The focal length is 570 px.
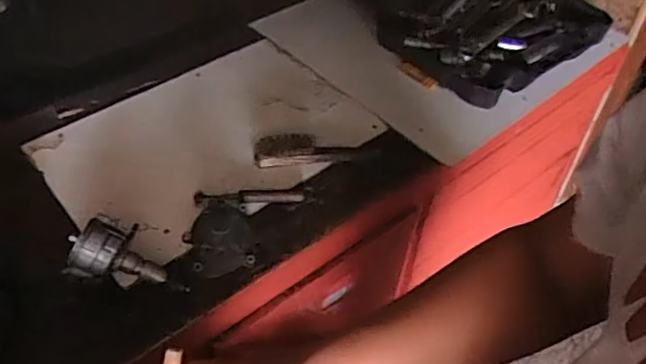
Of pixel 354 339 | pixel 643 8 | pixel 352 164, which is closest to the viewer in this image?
pixel 354 339

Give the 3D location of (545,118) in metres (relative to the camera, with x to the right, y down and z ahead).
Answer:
(0.459, -0.133, 1.192)

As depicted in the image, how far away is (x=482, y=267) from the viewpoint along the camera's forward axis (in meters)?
0.43

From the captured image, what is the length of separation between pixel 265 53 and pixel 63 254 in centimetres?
54.4

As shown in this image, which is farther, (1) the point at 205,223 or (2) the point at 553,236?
(1) the point at 205,223

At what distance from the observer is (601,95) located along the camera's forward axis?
4.444ft

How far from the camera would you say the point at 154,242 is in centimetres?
84.3

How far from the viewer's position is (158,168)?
0.94 m

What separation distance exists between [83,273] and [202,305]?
16.1cm

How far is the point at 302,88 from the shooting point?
1.09 metres

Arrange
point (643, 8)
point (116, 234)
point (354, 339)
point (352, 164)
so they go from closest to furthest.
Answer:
point (354, 339) → point (116, 234) → point (352, 164) → point (643, 8)

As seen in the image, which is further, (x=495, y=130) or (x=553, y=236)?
(x=495, y=130)

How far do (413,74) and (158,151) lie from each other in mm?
496

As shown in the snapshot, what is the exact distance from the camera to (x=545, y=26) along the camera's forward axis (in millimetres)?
1168

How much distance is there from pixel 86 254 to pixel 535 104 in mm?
823

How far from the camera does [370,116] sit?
103.6cm

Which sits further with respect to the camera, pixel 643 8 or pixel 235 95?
pixel 643 8

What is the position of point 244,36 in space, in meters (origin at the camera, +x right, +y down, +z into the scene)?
(-0.167, -0.312, 1.206)

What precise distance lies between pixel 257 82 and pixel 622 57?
0.83 metres

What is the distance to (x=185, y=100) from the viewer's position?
1023 mm

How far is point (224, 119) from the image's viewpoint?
3.410 ft

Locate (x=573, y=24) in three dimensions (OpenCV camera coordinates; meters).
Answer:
(0.508, -0.321, 1.160)

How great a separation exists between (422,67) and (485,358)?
0.73 m
